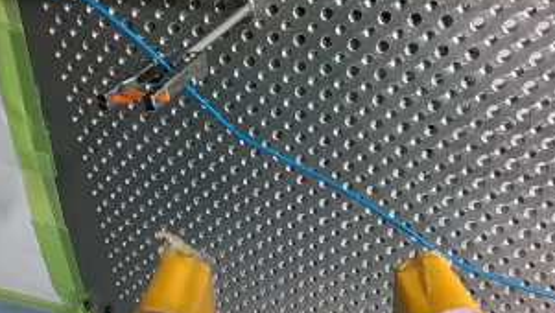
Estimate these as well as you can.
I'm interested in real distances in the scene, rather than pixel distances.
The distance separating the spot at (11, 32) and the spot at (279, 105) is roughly 9in.
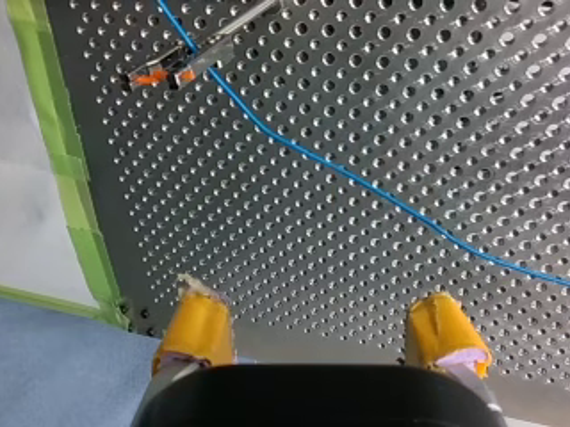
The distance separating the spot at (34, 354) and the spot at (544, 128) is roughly 30in.
